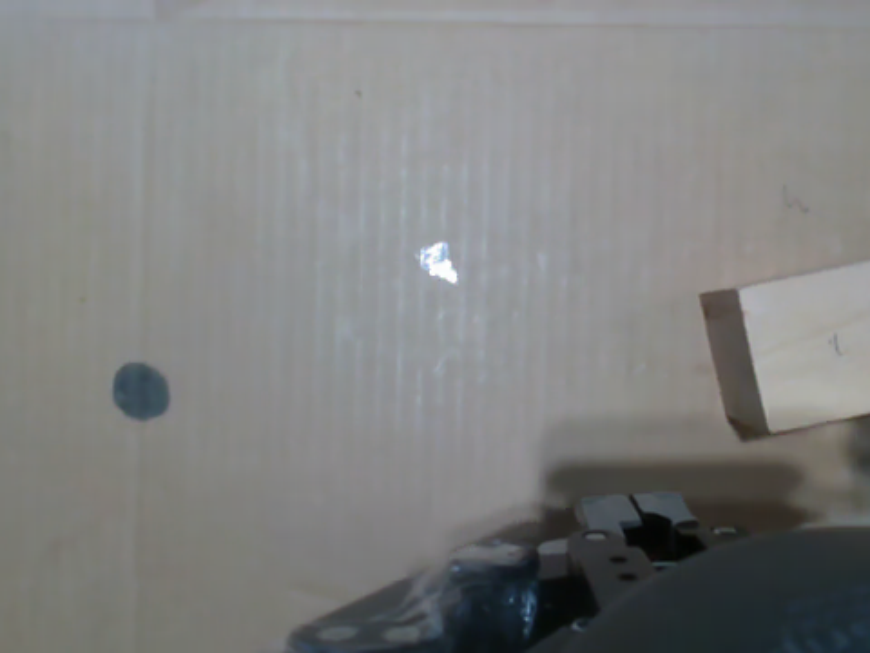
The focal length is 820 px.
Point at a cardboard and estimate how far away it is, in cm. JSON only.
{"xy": [214, 156], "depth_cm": 31.6}
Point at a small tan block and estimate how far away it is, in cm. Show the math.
Pixel: (807, 332)
Opposite edges: (796, 277), (825, 421)
Span in the image = √((825 - 796)² + (421 - 277)²) = 147 px
Actual span ≈ 4.7 cm
Depth = focal length · actual span / span in the image = 820 · 4.7 / 147 = 26.2 cm
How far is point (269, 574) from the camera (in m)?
0.314
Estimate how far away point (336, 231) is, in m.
0.316
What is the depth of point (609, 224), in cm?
31.6
